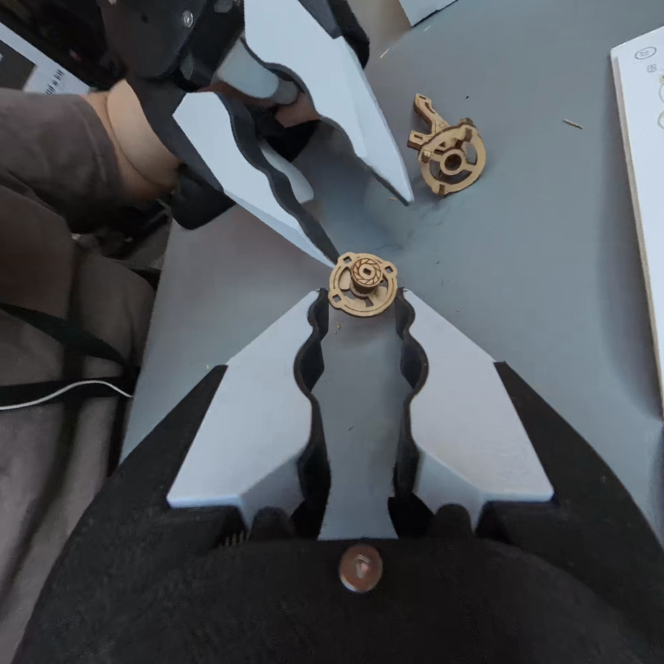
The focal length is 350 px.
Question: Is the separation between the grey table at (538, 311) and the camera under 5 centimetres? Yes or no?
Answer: No

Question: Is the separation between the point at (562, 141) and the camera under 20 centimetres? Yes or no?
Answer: Yes

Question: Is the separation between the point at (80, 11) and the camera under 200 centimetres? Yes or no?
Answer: Yes

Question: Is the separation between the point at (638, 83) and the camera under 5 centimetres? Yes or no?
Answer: No

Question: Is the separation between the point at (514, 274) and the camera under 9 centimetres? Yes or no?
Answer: No

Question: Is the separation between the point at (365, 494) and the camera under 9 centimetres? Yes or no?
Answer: No

